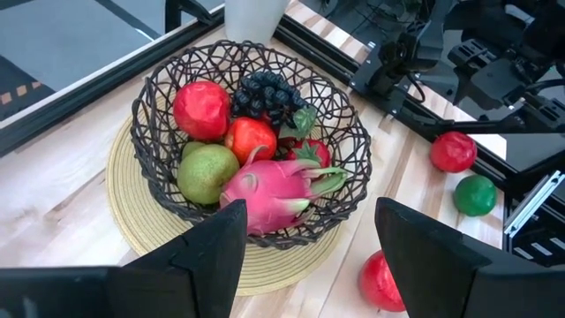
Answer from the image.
(1) Need depth of pixel (49, 29) from the camera. A rough figure will do.
Solution: 155 cm
(2) Tell me the distance from the camera to pixel (325, 45). A rough figure will do.
Solution: 66 cm
(3) Pixel (387, 69) or pixel (446, 253): which one is nearer the camera?
Solution: pixel (446, 253)
(4) What distance is there between pixel (446, 253) and pixel (49, 29)? A rough figure will do.
Solution: 213 cm
(5) What is the true 3D distance from pixel (413, 300) to pixel (325, 45)? A rough figure will do.
Solution: 66 cm
(6) What's the depth to pixel (206, 289)? A rough figure will do.
Solution: 7 cm
(7) Estimate how far from the lens pixel (201, 244) is. A rough figure will do.
Solution: 7 cm
(8) Let me know the depth of pixel (413, 300). A rough figure will do.
Solution: 8 cm
